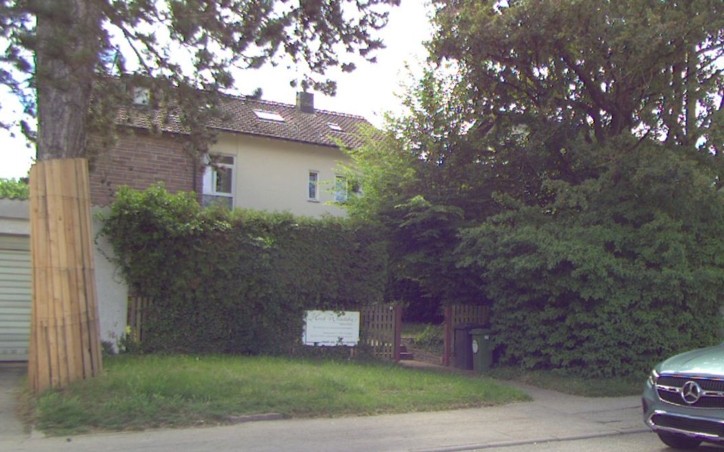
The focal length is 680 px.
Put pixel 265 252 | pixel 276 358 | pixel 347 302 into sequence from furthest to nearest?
1. pixel 347 302
2. pixel 265 252
3. pixel 276 358

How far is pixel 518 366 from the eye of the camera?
42.9 feet

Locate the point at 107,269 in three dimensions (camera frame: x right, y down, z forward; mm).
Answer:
(-5067, 848, 13928)

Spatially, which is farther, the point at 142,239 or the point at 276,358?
the point at 142,239

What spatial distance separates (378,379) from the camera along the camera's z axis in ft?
34.1

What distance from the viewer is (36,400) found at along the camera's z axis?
28.2 ft

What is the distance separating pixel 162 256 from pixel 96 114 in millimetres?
2976

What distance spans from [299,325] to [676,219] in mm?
7911

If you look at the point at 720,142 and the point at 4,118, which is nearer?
the point at 720,142

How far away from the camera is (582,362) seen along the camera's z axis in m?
12.0

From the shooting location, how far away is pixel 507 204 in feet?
52.2

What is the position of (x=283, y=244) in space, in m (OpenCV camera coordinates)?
(-1.62, 0.38, 14.32)

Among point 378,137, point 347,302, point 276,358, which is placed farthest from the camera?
point 378,137

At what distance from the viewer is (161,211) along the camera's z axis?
43.9 feet

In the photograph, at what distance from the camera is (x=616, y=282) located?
11871 mm

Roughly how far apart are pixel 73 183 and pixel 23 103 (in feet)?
10.7

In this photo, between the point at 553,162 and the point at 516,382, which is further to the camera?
the point at 553,162

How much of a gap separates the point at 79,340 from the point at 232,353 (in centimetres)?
312

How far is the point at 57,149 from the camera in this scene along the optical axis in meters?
9.85

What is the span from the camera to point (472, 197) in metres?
16.1

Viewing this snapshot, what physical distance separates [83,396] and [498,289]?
789cm

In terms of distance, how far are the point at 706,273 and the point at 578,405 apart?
3.81 metres

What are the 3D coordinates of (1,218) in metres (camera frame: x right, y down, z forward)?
(-6.82, -0.10, 13.42)
